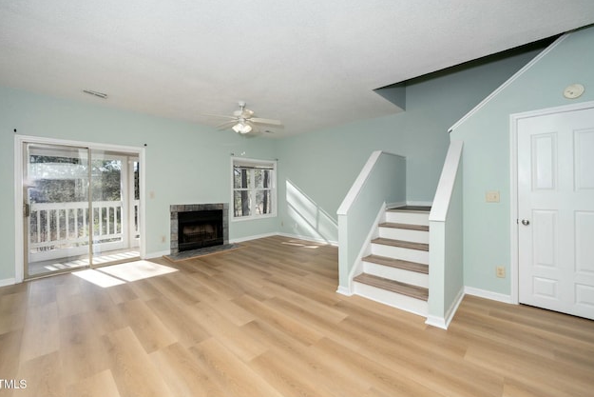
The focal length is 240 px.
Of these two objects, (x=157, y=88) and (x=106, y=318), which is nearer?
(x=106, y=318)

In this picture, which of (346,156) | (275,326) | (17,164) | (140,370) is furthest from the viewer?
(346,156)

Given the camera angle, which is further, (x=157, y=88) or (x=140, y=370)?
(x=157, y=88)

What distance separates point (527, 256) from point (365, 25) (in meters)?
2.99

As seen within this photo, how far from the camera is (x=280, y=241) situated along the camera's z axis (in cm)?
613

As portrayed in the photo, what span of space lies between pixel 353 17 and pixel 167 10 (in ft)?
5.11

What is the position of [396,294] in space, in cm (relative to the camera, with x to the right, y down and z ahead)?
(112, 107, 264)

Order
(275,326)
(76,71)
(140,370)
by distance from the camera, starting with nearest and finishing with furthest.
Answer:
1. (140,370)
2. (275,326)
3. (76,71)

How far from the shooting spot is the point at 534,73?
2.52 m

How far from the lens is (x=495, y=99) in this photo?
2.74 meters

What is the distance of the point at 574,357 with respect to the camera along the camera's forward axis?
179cm

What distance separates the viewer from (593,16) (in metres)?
2.06

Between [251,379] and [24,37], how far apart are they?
3.68m

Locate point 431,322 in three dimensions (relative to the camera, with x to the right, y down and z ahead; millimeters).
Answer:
(1324, 1208, 2300)

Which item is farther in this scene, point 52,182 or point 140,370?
point 52,182

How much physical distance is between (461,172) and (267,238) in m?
4.80

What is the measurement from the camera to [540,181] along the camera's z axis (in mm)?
2537

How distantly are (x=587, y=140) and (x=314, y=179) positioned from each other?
4.53m

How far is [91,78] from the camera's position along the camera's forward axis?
10.3 feet

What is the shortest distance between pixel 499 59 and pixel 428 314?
13.2ft

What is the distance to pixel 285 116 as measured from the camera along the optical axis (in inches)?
191

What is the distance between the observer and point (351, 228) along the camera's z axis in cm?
298

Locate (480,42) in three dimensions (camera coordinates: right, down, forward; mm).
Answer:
(1915, -1624, 2455)
